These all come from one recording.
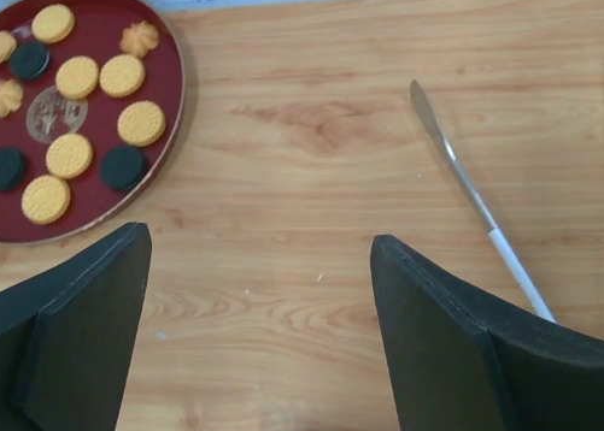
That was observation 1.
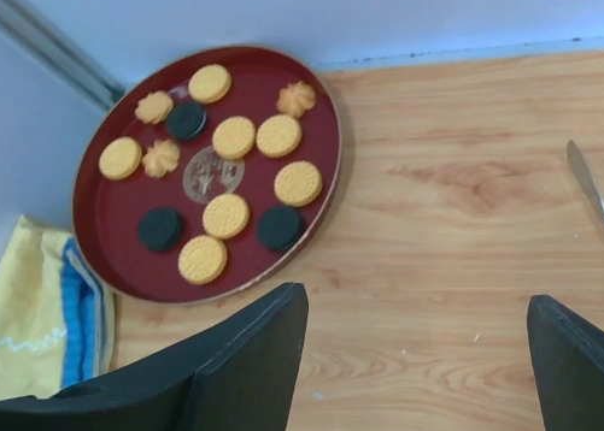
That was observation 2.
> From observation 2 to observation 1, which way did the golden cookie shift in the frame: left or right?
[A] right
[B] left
[B]
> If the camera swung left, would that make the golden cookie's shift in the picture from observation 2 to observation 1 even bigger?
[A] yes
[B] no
[B]
